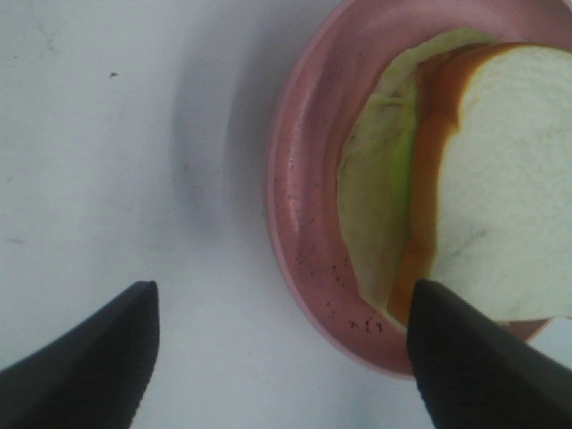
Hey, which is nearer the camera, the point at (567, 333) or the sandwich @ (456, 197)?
Closer: the sandwich @ (456, 197)
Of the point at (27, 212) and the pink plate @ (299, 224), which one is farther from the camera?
The pink plate @ (299, 224) is further.
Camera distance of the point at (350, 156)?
The depth is 21.1 cm.
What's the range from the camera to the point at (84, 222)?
It's about 18.9 cm away.
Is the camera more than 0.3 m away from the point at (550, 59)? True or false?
False.
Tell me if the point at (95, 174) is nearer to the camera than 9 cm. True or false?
False.
